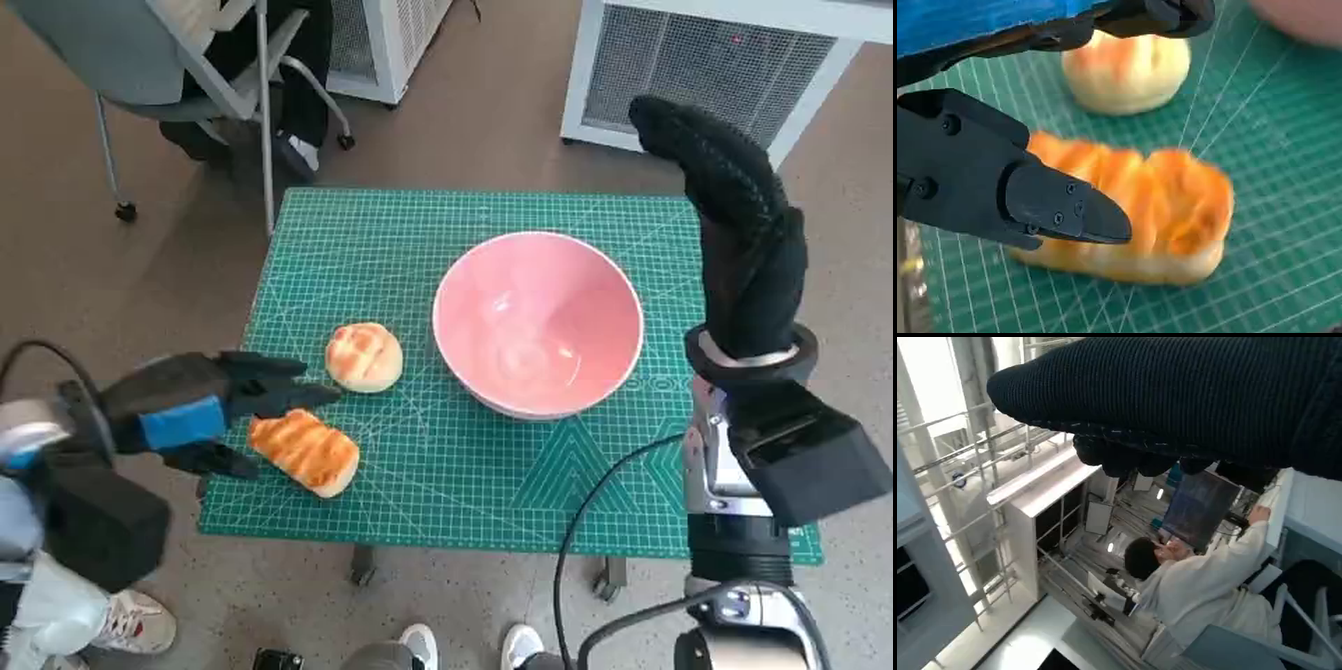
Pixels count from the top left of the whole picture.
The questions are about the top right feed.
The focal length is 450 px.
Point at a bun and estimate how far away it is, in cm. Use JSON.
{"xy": [1126, 71], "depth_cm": 25.6}
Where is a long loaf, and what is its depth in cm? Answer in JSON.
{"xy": [1139, 211], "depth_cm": 19.1}
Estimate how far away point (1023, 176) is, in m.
0.099
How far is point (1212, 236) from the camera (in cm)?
18.7
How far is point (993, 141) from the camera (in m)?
0.095
